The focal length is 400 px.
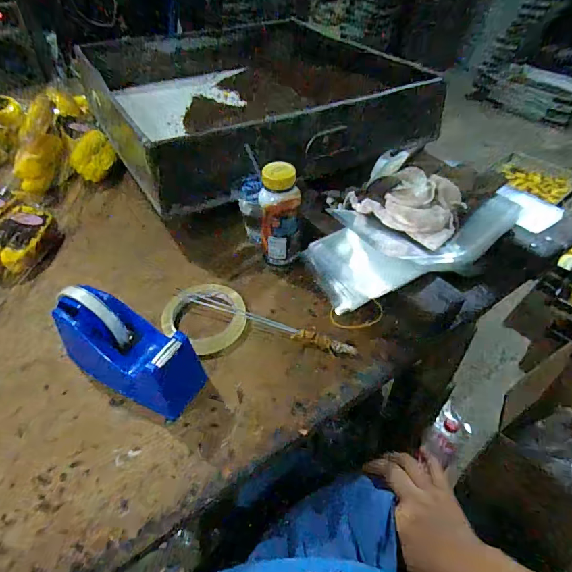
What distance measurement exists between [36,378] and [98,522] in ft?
0.610

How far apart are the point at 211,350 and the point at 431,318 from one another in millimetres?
261

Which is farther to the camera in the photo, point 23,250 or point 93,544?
point 23,250

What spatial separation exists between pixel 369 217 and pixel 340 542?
1.205 ft

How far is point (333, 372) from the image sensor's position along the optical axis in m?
0.441

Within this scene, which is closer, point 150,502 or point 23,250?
point 150,502

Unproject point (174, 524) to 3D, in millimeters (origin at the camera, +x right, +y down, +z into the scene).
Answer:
(-96, 206, 345)

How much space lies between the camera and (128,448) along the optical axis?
1.275 feet

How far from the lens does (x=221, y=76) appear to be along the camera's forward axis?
100.9 centimetres

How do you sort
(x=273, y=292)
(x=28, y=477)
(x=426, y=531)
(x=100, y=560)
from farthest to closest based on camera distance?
1. (x=273, y=292)
2. (x=426, y=531)
3. (x=28, y=477)
4. (x=100, y=560)

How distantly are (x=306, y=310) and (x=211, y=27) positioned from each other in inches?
32.42

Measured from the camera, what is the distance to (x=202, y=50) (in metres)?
0.984

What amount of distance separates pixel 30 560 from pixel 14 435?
0.392 feet

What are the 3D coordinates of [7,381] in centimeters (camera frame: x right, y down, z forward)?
(-31.2, 10.7, 44.5)

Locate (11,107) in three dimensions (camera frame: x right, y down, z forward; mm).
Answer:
(-551, -359, 796)

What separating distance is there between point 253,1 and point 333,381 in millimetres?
942

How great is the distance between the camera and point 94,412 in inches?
16.27

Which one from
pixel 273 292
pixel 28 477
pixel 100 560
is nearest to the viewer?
pixel 100 560

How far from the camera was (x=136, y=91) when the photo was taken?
2.898 ft

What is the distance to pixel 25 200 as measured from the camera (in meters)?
0.651

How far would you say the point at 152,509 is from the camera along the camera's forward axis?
35.2 cm

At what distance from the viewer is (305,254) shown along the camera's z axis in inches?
21.24

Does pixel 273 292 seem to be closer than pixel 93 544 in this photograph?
No
